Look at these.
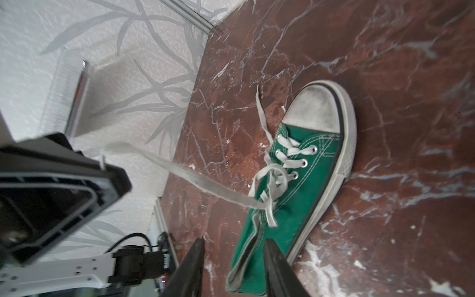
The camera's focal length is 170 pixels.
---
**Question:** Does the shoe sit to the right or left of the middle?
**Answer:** right

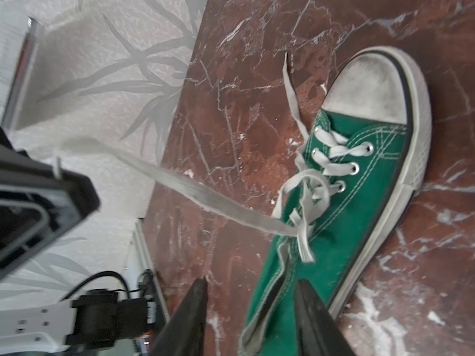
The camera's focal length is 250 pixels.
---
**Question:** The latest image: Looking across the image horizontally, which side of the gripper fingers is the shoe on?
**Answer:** right

